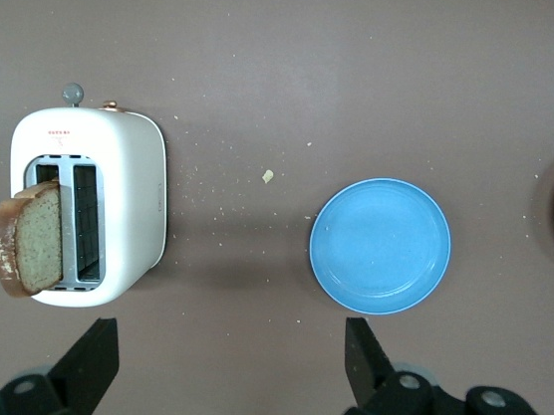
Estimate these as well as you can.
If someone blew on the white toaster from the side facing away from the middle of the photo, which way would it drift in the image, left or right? Right
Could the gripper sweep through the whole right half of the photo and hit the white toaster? No
